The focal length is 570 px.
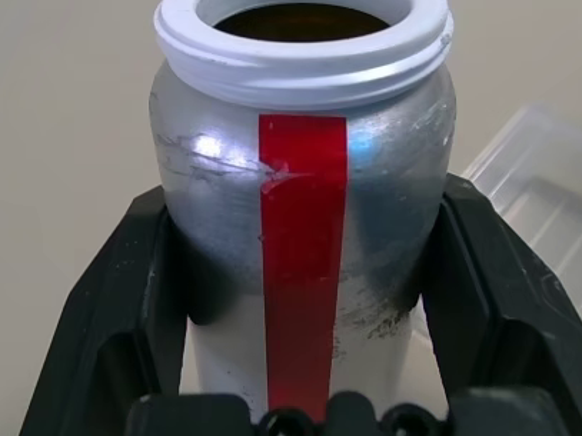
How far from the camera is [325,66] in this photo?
0.071m

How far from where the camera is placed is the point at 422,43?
7.5 centimetres

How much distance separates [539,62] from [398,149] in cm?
25.6

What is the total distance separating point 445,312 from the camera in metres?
0.100

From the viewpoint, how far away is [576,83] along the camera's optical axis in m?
0.283

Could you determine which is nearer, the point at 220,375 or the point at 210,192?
the point at 210,192

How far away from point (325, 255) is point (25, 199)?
24.1 centimetres

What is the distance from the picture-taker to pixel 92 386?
72mm

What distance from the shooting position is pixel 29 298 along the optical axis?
24.6 centimetres

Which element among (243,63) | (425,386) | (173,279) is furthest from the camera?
(425,386)

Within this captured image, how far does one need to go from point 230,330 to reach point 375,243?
0.033 meters

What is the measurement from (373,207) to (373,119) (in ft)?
0.044

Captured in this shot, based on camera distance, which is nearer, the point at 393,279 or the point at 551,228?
the point at 393,279

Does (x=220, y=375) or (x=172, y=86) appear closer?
(x=172, y=86)

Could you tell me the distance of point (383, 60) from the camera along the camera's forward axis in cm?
7.3

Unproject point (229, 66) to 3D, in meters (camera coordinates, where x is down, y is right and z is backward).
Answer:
(-0.020, -0.008, -0.072)

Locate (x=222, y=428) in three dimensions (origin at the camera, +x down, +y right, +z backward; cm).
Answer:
(2.3, -0.7, -6.2)

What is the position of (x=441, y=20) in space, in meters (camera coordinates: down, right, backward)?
(-0.028, 0.021, -0.078)

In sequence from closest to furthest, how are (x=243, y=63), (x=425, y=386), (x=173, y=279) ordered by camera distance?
(x=243, y=63), (x=173, y=279), (x=425, y=386)

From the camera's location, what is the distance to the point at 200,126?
0.080m

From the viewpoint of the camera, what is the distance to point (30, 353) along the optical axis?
0.754 ft

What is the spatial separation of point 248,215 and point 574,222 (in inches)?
7.69

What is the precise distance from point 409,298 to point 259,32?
2.21 inches
